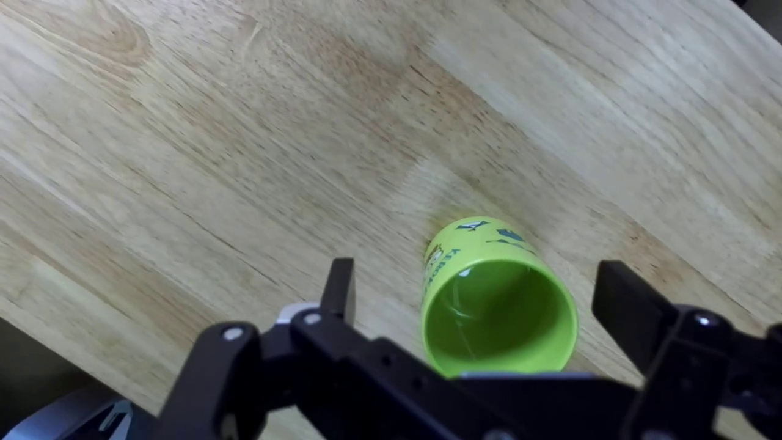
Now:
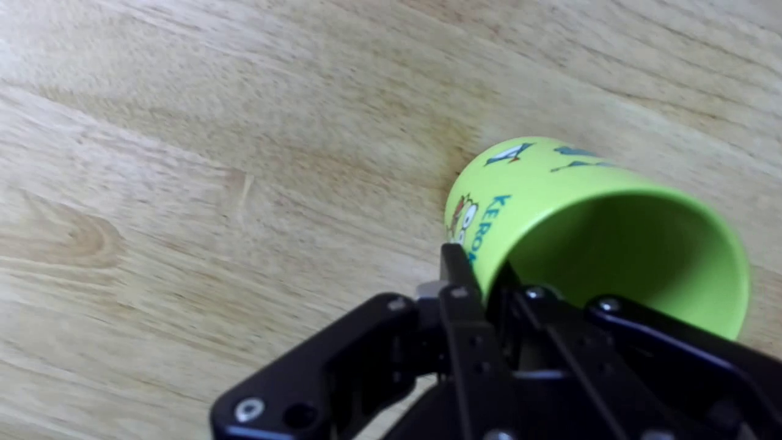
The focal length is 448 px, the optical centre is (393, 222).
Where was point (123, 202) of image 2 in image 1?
[159, 18]
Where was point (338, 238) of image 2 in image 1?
[310, 92]
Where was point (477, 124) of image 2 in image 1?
[432, 32]
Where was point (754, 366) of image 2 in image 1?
on the gripper
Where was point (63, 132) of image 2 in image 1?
out of view
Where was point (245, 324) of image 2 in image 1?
[222, 143]
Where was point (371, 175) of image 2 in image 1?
[346, 49]
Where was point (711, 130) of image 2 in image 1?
[597, 85]
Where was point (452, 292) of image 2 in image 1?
on the gripper
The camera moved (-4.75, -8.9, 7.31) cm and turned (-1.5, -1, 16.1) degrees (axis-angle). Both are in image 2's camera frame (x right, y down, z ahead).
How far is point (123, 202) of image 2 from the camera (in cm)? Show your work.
Match in image 1: (159, 18)
Lens distortion: small
Corrected for the turn = (159, 18) rotated by (1.5, 1, -16.1) degrees = (118, 78)
Parallax in y = 78 − 202 = -124 px
Pixels from centre = 78 − 222 = -144 px
Depth = (focal length × move down − pixels from centre × move ahead) / parallax = (448 × (-8.9) − (-144) × 7.31) / (-124) = (-3987.2 − (-1052.64)) / (-124) = -2934.56 / (-124) = 23.7 cm
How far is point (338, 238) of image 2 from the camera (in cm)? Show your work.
Match in image 1: (310, 92)
Lens distortion: small
Corrected for the turn = (310, 92) rotated by (1.5, 1, -16.1) degrees = (283, 107)
Parallax in y = 107 − 238 = -131 px
Pixels from centre = 107 − 222 = -115 px
Depth = (focal length × move down − pixels from centre × move ahead) / parallax = (448 × (-8.9) − (-115) × 7.31) / (-131) = (-3987.2 − (-840.65)) / (-131) = -3146.55 / (-131) = 24.0 cm
